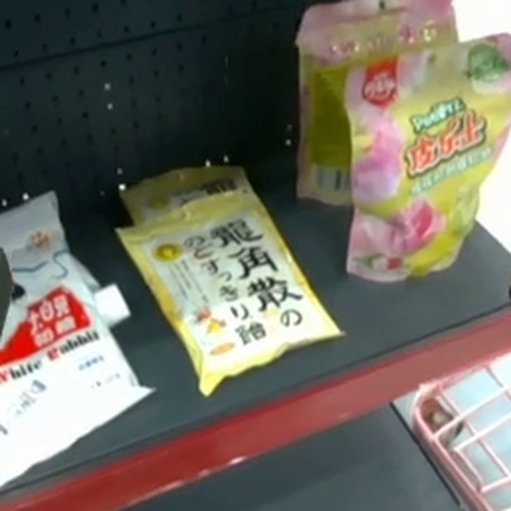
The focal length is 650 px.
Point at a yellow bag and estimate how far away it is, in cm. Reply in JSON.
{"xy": [246, 313], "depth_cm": 54.5}
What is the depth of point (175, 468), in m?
0.510
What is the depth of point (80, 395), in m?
0.496
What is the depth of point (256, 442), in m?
0.533
